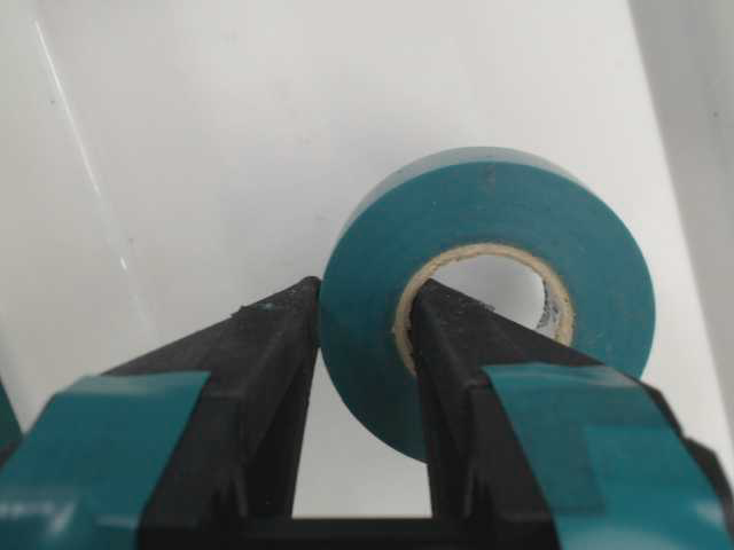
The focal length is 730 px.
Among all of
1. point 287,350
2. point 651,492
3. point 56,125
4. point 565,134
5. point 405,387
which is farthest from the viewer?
point 56,125

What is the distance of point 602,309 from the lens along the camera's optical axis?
13.2 centimetres

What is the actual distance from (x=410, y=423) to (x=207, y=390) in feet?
0.219

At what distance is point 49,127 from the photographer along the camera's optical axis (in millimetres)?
213

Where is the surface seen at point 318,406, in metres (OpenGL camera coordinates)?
(-0.012, -0.041, -0.221)

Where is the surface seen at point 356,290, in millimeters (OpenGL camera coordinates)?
(0, -4, -137)

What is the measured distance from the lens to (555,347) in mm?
110

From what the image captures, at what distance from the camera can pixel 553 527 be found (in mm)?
64

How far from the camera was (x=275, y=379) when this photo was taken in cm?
10.9

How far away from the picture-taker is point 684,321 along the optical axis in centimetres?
19.4

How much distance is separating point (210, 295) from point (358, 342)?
0.304ft

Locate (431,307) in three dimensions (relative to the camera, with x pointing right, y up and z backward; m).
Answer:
(0.013, -0.006, -0.124)

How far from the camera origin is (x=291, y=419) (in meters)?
0.134

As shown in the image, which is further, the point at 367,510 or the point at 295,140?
the point at 367,510

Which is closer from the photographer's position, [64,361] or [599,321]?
[599,321]

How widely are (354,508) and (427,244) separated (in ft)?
0.406

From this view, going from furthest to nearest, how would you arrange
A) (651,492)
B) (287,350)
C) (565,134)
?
(565,134) > (287,350) > (651,492)

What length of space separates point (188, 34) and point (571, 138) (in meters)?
0.109

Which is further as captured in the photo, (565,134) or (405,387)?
(565,134)

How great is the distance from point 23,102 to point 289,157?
79mm

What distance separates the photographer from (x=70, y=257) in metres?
0.215

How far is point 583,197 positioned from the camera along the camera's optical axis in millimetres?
126
